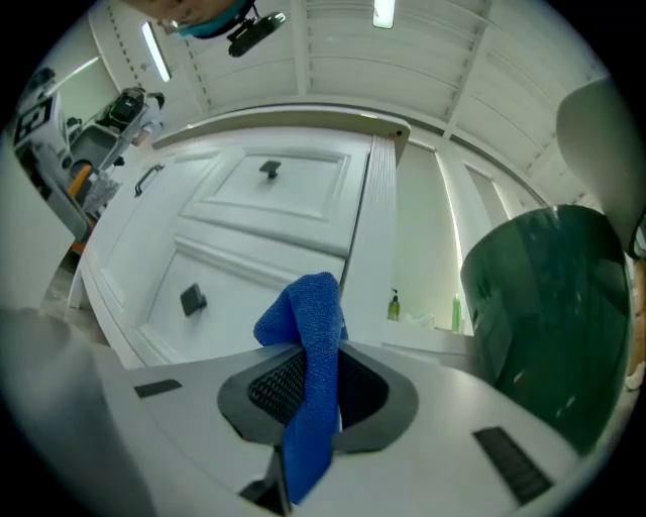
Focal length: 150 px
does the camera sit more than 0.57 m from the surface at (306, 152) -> no
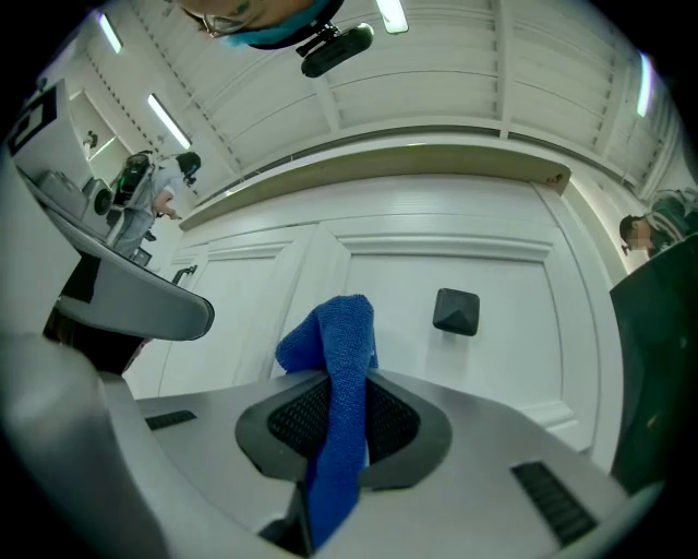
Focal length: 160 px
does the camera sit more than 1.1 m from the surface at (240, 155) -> yes
